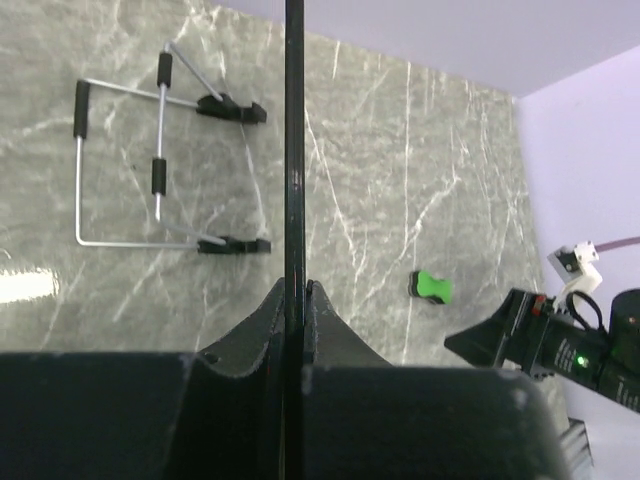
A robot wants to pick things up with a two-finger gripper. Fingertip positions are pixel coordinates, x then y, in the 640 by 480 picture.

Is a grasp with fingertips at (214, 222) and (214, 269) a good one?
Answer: Yes

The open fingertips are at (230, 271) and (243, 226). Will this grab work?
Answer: Yes

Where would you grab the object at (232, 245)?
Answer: [[230, 266], [231, 227]]

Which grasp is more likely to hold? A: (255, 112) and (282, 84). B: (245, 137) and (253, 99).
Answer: B

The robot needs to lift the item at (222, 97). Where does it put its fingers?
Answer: [[235, 89], [243, 131]]

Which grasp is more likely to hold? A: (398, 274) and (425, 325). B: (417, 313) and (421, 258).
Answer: B

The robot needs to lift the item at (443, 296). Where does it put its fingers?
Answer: [[414, 261], [436, 314]]

